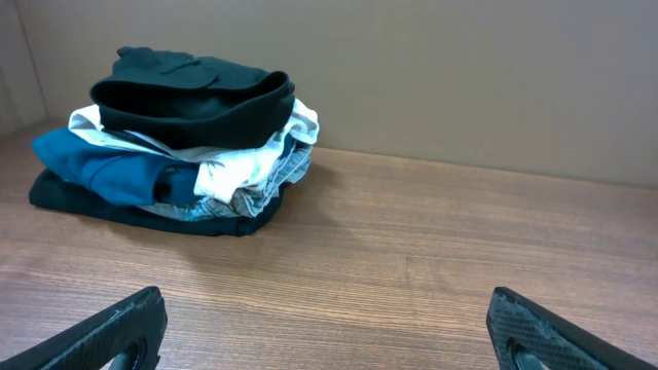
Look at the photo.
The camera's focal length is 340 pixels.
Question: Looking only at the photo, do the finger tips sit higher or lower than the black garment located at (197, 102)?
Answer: lower

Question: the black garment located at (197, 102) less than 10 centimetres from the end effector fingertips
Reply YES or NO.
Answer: NO

